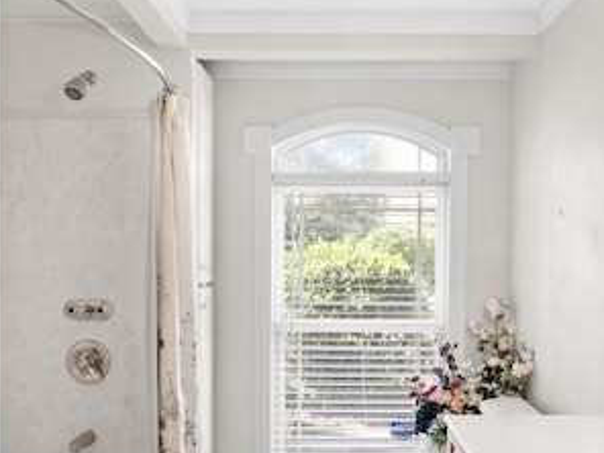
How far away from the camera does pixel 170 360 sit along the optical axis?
8.12 feet

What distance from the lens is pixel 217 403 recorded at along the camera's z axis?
3.39m

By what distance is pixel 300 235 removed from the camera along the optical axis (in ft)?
11.4

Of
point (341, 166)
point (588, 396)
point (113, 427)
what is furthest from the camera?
point (341, 166)

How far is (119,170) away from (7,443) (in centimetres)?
128

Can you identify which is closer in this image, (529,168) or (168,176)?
(168,176)

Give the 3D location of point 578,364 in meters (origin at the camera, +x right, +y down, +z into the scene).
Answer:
(1.00, 0.50, 2.40)

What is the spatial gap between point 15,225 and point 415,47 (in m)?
1.89

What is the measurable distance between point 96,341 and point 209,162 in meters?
0.97

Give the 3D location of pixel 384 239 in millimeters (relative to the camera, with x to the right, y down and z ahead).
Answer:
(425, 70, 3473)

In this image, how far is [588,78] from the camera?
2374mm

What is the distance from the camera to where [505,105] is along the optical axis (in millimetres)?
3423

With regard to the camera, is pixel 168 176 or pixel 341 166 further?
pixel 341 166

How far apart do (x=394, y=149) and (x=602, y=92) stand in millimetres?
1347

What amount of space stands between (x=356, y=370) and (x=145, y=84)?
1698 mm

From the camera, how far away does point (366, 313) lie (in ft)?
11.4

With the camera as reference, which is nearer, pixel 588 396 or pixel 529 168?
pixel 588 396

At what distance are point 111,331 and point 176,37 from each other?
4.17 feet

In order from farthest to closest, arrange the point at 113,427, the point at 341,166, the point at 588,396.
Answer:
the point at 341,166
the point at 113,427
the point at 588,396

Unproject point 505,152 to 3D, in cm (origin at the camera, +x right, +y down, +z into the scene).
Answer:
(102, -37, 342)

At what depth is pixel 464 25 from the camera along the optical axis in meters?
2.98

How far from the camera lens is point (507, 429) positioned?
1.83 metres

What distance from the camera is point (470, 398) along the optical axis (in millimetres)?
2901
